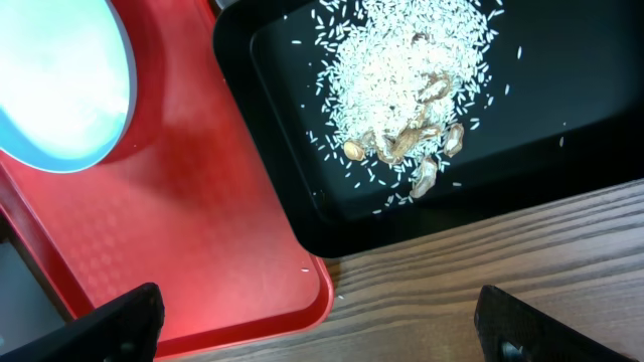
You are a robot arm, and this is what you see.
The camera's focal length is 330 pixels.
Input: up or down in the picture so the gripper points at the black tray @ 576,78
(A) up
(B) down
Output: (A) up
Input: Which way, and how far, should the hand shift sideways to be centered on the red tray @ 166,217?
(A) left 14.6 centimeters
(B) right 14.6 centimeters
Output: (A) left 14.6 centimeters
Input: Does aligning the hand with the black tray @ 576,78 involve moving right?
(A) Yes
(B) No
Output: (A) Yes
Input: I need the approach-axis distance from the fingertips to the red tray @ 166,217.
(A) 19.3 centimeters
(B) 63.2 centimeters
(C) 34.9 centimeters
Output: (A) 19.3 centimeters
Input: Given the gripper's current pointing direction, how far ahead of the fingertips is the black tray @ 576,78?
(A) 29.0 centimeters
(B) 14.9 centimeters
Output: (B) 14.9 centimeters
